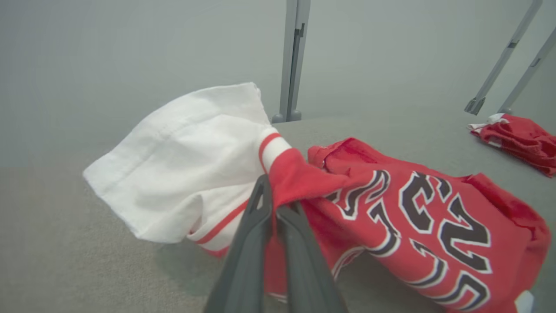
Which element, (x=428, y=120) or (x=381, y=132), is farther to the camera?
(x=428, y=120)

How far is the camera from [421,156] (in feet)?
1.121

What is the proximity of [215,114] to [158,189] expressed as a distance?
0.056 meters

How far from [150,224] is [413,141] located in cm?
41.8

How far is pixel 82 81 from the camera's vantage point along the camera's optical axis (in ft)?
1.610

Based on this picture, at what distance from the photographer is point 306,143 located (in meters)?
0.360

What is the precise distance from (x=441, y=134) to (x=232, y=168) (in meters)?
0.456

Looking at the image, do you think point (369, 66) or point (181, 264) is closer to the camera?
point (181, 264)

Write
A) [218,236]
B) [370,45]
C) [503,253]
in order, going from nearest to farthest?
[218,236] < [503,253] < [370,45]

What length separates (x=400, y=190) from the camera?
0.158 m

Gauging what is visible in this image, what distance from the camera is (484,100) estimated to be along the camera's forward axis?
101.8 cm

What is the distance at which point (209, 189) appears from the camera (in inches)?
4.75

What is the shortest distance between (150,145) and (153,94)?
53.9 cm

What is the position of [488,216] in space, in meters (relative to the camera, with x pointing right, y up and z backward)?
(0.201, -0.048, -0.196)

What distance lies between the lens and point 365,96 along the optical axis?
2.670 ft

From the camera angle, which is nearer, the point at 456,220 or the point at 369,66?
the point at 456,220

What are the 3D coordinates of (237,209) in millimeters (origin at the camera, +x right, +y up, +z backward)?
(-22, -24, -117)

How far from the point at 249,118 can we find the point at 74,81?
0.606 meters

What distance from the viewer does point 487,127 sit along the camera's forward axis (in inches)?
15.57

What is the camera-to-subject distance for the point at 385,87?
2.667 feet

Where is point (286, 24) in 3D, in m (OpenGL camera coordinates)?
(0.022, 0.383, -0.565)

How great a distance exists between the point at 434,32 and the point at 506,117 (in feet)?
1.628

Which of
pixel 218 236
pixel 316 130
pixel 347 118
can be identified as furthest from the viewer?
pixel 347 118
